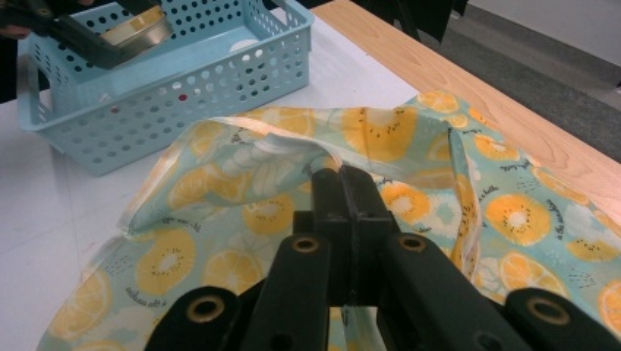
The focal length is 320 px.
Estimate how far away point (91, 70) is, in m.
0.437
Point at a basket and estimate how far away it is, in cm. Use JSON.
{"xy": [229, 63], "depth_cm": 31.9}
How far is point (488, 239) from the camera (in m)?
0.259
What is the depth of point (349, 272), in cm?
8.2
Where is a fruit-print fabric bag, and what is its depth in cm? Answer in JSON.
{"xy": [520, 230], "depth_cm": 26.1}
